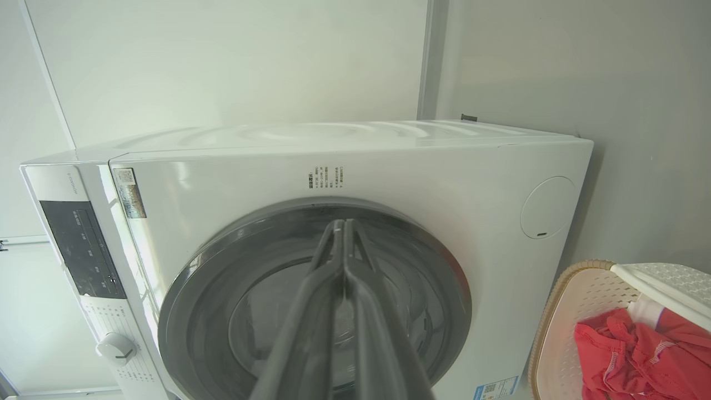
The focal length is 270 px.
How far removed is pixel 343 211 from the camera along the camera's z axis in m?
0.34

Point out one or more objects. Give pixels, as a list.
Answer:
- laundry basket (577, 316)
